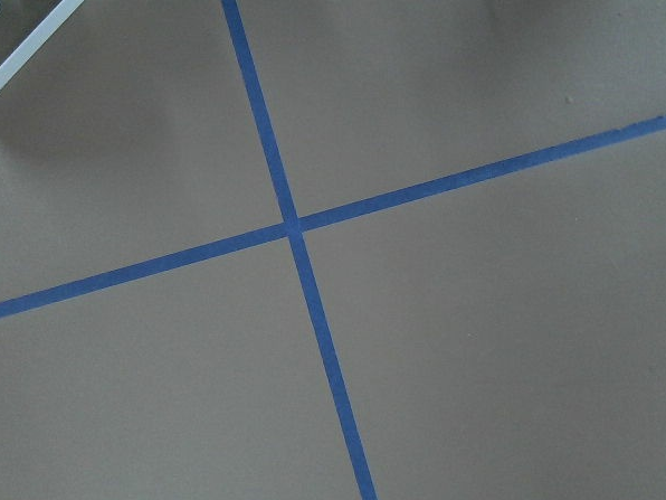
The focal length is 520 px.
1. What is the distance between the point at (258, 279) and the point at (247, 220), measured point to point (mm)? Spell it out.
forty millimetres
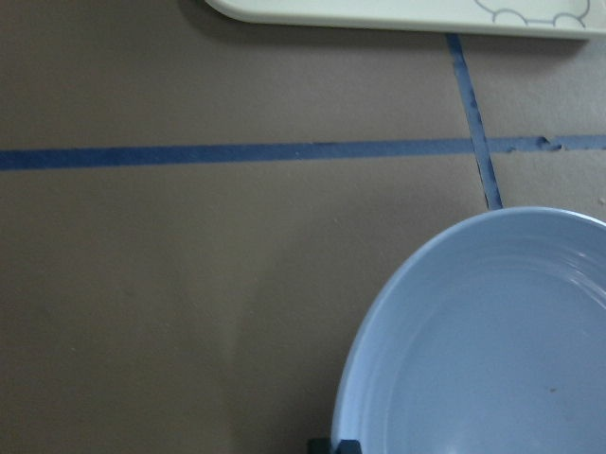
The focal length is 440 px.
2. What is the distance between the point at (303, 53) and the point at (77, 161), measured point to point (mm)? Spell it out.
one hundred thirty-three millimetres
